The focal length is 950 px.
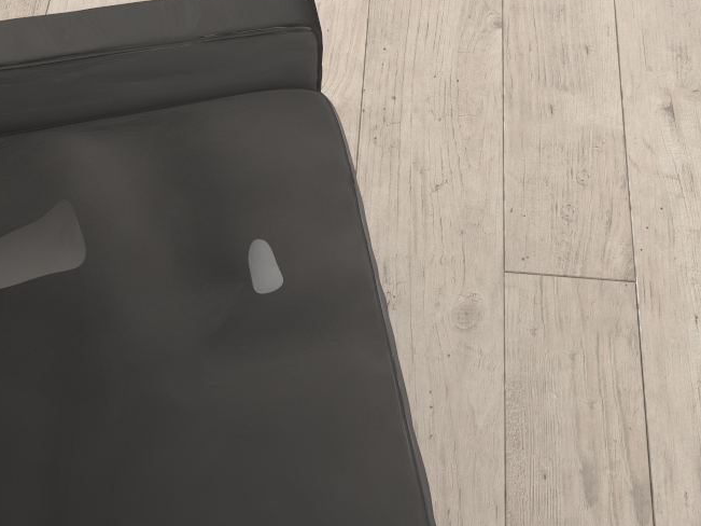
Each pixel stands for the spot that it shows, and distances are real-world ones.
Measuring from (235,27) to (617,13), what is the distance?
3.33ft

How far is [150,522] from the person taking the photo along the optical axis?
902mm

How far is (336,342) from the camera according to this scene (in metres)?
0.99

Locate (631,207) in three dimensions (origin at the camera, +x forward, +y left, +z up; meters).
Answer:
(1.64, -0.48, 0.10)

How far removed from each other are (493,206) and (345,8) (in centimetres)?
49

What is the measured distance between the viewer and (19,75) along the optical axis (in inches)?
41.0

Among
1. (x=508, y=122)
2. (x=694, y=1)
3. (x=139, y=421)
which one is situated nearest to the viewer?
(x=139, y=421)

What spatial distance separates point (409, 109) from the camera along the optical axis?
1.71 meters

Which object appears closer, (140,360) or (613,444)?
(140,360)

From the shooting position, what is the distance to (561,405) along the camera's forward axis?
1499mm

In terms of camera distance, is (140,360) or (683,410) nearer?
(140,360)

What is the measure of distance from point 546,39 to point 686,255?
0.48 metres

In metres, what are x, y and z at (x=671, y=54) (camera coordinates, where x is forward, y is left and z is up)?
(1.77, -0.60, 0.39)

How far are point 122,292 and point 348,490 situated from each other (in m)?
0.31

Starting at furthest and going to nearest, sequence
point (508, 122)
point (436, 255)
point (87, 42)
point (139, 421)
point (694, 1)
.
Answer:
1. point (694, 1)
2. point (508, 122)
3. point (436, 255)
4. point (87, 42)
5. point (139, 421)

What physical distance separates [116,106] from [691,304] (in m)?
0.98

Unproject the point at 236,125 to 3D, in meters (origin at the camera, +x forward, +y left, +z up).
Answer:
(1.09, 0.13, 0.16)

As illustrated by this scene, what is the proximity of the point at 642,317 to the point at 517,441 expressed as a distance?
0.98 ft

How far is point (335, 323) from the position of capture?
99 centimetres

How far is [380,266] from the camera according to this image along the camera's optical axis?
1582 mm

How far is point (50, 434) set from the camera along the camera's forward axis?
939 mm

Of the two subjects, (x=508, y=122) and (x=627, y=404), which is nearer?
(x=627, y=404)

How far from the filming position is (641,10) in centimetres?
181
